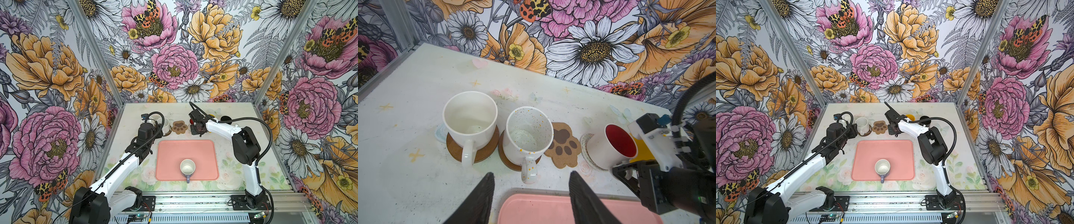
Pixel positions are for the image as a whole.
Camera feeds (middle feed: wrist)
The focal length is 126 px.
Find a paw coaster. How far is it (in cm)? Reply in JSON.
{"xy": [563, 148], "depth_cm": 33.9}
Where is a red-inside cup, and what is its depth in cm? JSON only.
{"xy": [619, 141], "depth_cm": 33.0}
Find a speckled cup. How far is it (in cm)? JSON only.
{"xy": [528, 133], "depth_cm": 31.4}
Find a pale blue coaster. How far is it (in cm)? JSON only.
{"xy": [440, 133], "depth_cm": 27.9}
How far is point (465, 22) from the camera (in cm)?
40.6
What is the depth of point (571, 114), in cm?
42.9
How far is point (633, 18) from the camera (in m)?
0.380
